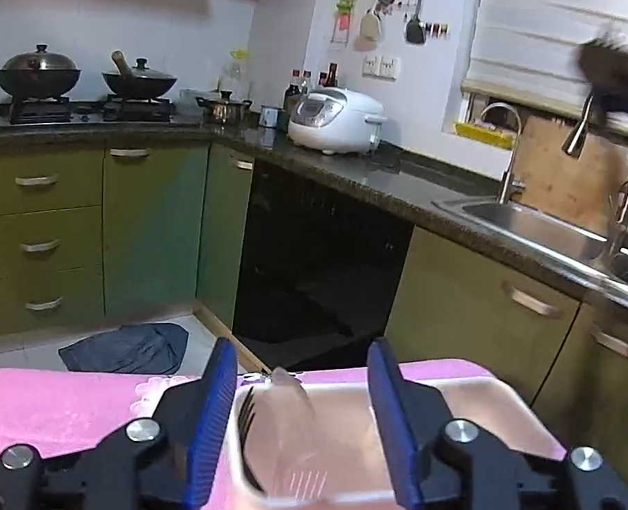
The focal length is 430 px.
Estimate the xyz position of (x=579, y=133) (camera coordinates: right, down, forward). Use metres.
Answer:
(0.630, -0.284, 0.836)

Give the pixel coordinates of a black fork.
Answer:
(245, 426)

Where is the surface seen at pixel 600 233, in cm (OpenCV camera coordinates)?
(80.9, -5.5, 100.4)

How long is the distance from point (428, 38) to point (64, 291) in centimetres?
160.4

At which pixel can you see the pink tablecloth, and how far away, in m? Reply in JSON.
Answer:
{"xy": [28, 415], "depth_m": 0.285}

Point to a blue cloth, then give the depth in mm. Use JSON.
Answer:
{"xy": [129, 346], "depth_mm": 1462}

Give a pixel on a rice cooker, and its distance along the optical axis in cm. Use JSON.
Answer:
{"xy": [333, 117], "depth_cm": 126.5}

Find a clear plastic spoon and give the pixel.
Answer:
[292, 415]

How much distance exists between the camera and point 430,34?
54.43 inches

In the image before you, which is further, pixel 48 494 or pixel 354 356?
pixel 354 356

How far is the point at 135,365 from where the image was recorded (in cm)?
138.5

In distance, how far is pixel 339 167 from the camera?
3.813 ft

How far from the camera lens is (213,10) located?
1782 mm

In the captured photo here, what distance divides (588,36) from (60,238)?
185.8cm

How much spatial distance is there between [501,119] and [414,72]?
0.372 metres

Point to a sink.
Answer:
(533, 219)

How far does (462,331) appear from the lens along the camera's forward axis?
855 mm

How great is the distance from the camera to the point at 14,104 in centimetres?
112.7

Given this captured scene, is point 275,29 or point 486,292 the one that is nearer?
point 486,292

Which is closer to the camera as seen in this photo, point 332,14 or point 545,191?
point 545,191

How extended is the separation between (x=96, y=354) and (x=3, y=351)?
36.9 centimetres

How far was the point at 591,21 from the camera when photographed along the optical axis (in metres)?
1.007

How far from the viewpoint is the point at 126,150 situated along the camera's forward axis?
1258mm
